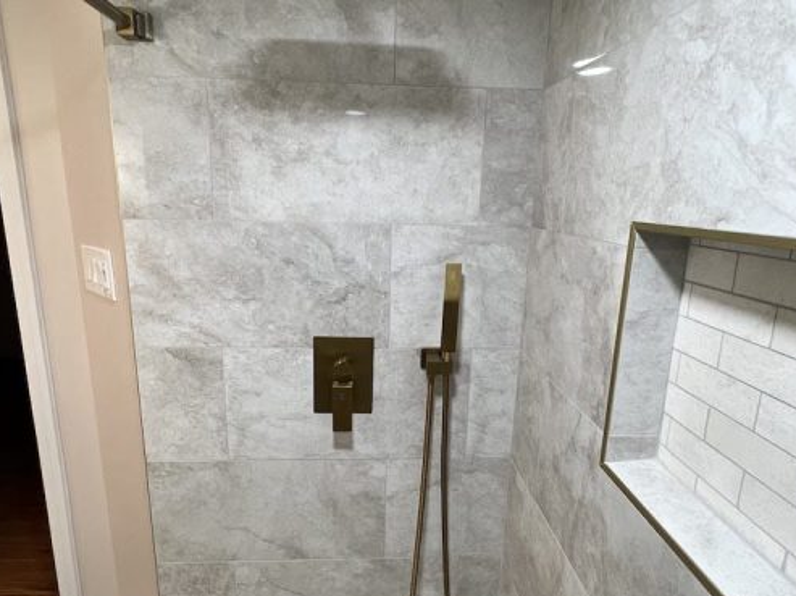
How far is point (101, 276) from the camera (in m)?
1.42
